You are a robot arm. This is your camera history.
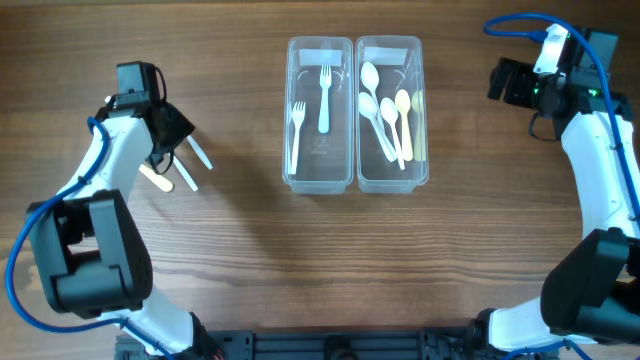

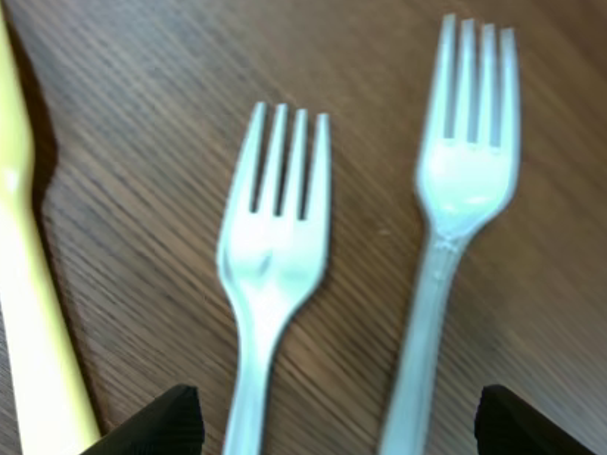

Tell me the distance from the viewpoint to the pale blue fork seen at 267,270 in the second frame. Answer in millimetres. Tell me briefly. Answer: Estimated at 127mm.
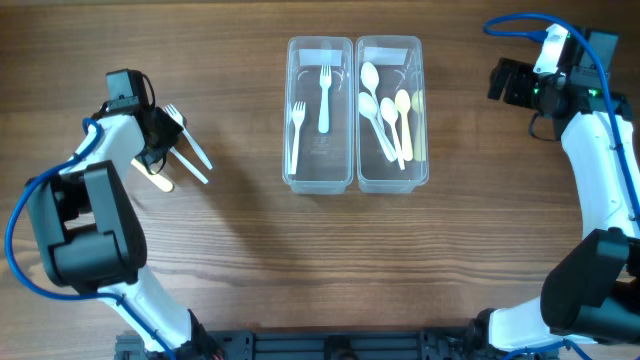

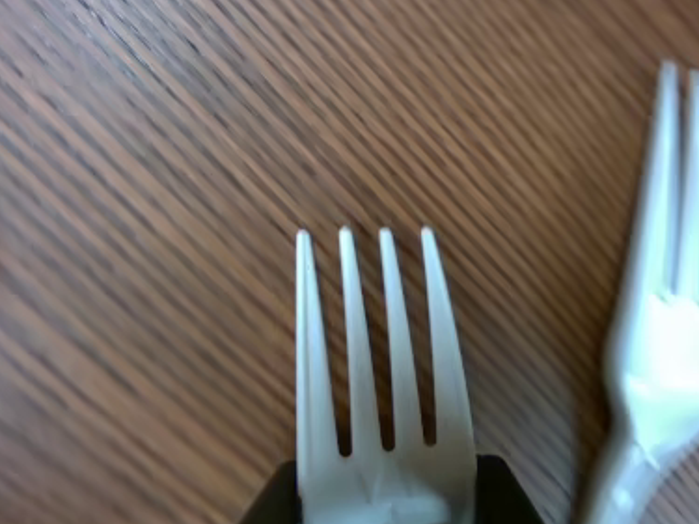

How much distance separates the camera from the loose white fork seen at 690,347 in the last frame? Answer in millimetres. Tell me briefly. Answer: Estimated at 92mm.
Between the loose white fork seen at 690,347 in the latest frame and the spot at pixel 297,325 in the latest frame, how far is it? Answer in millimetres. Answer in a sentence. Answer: My estimate is 63mm.
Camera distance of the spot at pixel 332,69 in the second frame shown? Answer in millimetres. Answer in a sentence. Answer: The depth is 138mm.
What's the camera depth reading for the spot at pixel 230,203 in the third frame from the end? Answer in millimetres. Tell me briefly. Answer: Maybe 128mm.
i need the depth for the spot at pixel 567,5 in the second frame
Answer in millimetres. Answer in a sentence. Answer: That's 140mm.
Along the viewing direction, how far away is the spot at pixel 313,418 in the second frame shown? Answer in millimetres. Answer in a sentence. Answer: I'd estimate 147mm.
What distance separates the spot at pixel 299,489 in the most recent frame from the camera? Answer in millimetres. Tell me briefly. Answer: Looks like 81mm.
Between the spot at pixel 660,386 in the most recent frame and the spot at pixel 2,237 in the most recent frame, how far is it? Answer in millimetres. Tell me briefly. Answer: roughly 103mm
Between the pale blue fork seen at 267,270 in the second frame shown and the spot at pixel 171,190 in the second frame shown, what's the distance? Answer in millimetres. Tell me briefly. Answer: Around 37mm, point to point.
